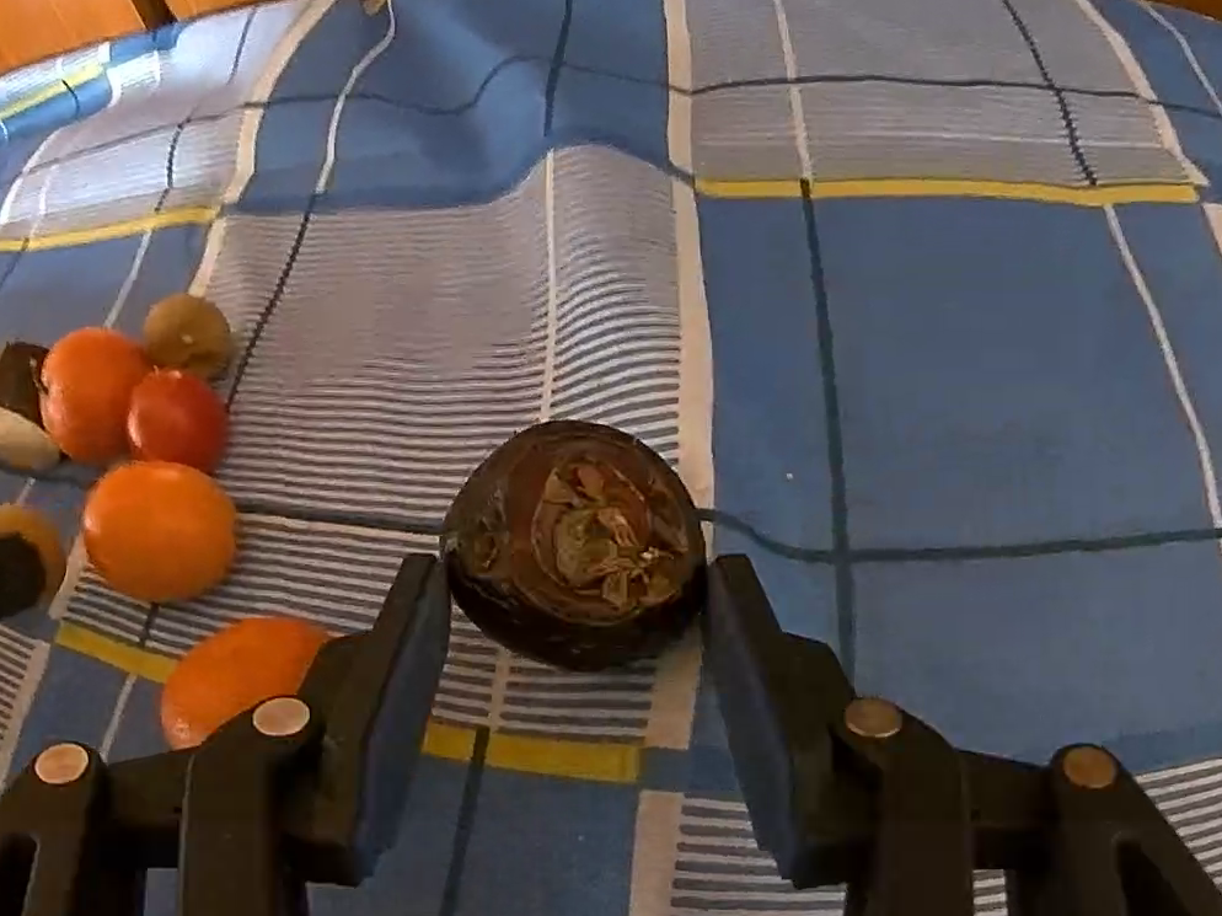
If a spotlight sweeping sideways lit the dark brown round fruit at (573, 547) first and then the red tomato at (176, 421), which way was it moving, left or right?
left
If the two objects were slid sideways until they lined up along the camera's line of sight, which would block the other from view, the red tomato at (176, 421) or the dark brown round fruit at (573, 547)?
the dark brown round fruit
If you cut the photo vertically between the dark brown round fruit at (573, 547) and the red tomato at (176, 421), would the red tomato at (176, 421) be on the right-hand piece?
no
